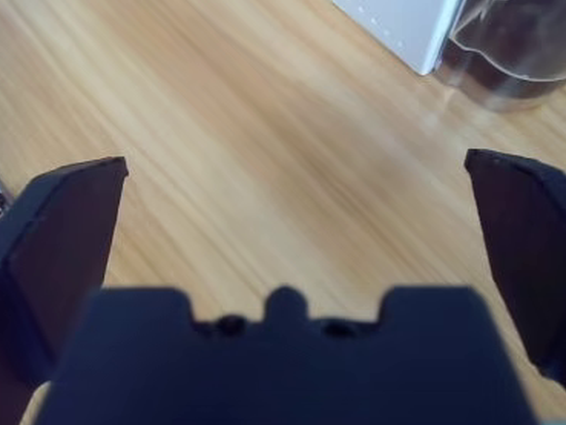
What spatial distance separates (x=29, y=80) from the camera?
0.350m

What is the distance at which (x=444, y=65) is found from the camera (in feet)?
0.920

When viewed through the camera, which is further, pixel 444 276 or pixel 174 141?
pixel 174 141

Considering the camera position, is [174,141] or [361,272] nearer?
[361,272]

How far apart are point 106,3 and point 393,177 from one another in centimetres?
25.8

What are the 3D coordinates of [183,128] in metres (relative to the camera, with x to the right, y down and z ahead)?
(-0.072, -0.061, 0.326)

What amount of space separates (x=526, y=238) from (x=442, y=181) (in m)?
0.208

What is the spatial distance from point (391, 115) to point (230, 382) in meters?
0.279

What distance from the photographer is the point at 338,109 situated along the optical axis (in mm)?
309

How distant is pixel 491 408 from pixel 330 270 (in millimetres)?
255

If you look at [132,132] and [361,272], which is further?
[132,132]

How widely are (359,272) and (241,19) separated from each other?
0.200m

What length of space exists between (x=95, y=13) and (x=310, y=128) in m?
0.196

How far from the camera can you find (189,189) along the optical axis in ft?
1.052

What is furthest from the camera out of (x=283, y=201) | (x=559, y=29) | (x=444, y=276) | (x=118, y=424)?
(x=283, y=201)

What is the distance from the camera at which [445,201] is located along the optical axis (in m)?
0.292

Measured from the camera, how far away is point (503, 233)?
0.104 meters

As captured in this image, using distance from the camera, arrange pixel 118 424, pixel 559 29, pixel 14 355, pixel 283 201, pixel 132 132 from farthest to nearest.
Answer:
1. pixel 132 132
2. pixel 283 201
3. pixel 559 29
4. pixel 14 355
5. pixel 118 424

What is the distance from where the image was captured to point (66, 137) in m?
0.340

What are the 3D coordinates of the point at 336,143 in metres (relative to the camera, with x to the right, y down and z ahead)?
(0.037, -0.047, 0.307)

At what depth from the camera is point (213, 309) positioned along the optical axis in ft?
1.017

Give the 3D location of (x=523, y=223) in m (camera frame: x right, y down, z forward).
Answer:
(0.050, 0.002, 0.095)

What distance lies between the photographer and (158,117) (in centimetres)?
33.0
